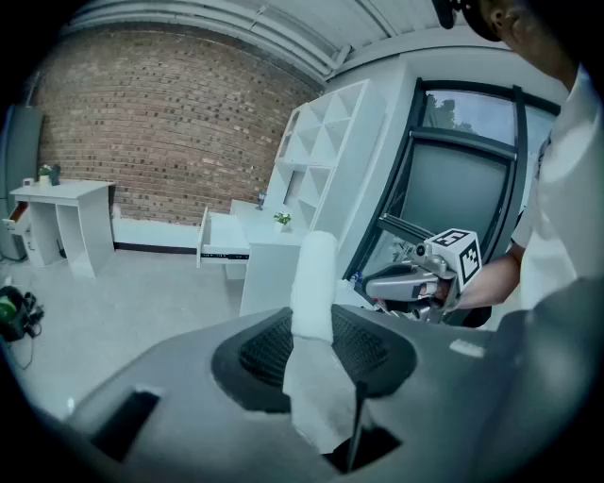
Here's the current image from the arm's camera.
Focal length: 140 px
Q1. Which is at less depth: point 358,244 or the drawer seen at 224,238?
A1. drawer seen at 224,238

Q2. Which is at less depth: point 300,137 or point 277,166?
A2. point 300,137

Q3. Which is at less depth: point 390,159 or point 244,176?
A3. point 390,159

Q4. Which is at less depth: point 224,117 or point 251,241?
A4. point 251,241

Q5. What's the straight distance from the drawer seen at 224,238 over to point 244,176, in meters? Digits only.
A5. 0.941

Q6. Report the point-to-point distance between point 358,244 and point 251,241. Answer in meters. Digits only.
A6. 0.898

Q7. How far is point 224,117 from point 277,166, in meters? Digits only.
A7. 0.781

